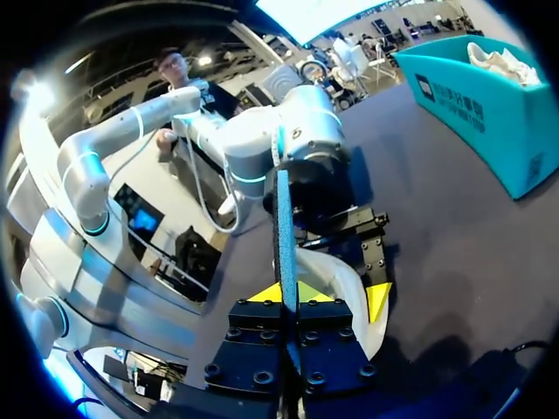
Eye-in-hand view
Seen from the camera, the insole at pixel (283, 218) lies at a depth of 4.0 inches.
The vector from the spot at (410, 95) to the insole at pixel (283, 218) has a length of 21.7 inches.
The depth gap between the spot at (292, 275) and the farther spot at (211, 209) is 108.5 inches.
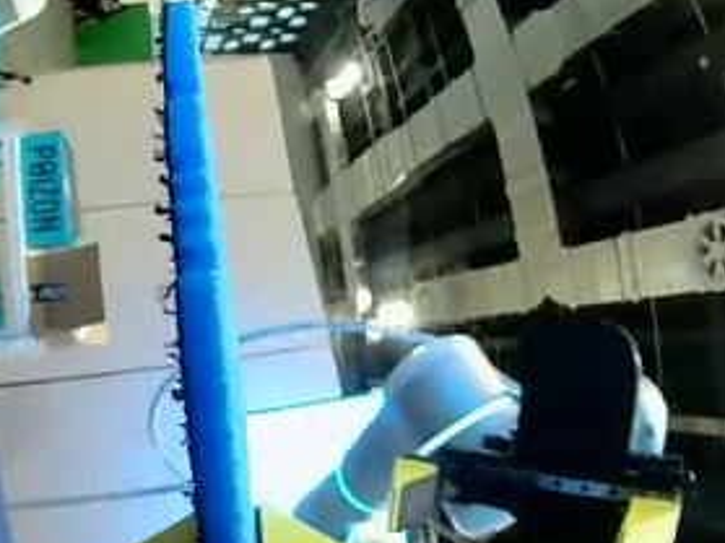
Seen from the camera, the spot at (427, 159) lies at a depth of 248.7 inches.
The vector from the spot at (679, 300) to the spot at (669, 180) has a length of 37.2 inches.
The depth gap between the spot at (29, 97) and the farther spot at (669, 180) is 62.7 inches.
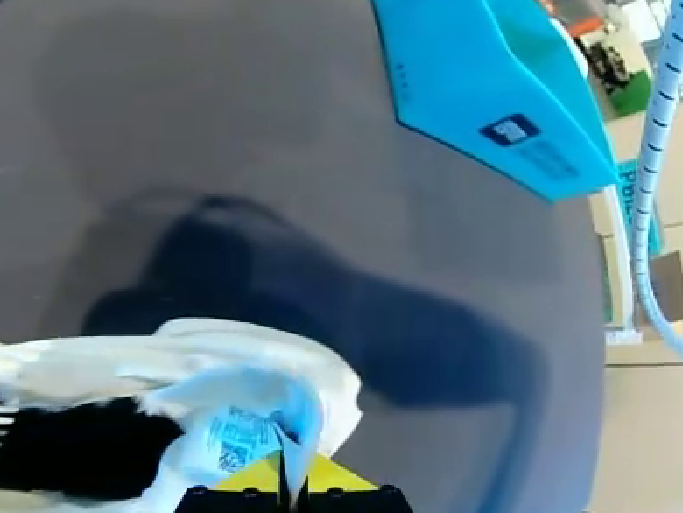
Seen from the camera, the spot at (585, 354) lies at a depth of 22.7 inches.
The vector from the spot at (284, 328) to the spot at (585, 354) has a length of 24.5 inches.
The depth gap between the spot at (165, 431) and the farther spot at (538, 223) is 14.5 inches.
